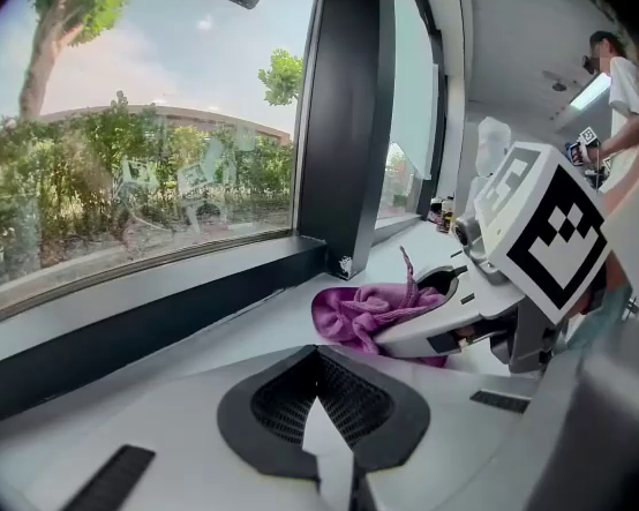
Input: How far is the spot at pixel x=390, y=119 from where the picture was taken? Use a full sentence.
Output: The distance between the lens and the spot at pixel x=390, y=119 is 0.235 m.
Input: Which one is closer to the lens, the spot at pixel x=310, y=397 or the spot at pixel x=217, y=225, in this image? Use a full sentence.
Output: In the comparison between the spot at pixel x=310, y=397 and the spot at pixel x=217, y=225, the closer to the camera is the spot at pixel x=310, y=397.
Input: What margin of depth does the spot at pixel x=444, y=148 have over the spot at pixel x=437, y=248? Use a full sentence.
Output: The offset in depth of the spot at pixel x=444, y=148 relative to the spot at pixel x=437, y=248 is 1.300 m.
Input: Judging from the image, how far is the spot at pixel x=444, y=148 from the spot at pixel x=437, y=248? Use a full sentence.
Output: The actual distance between the spot at pixel x=444, y=148 and the spot at pixel x=437, y=248 is close to 2.320 m.
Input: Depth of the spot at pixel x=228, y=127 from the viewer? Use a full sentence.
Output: The depth of the spot at pixel x=228, y=127 is 0.185 m.
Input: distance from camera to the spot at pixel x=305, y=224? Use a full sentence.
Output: Measured from the camera, the spot at pixel x=305, y=224 is 0.317 m away.
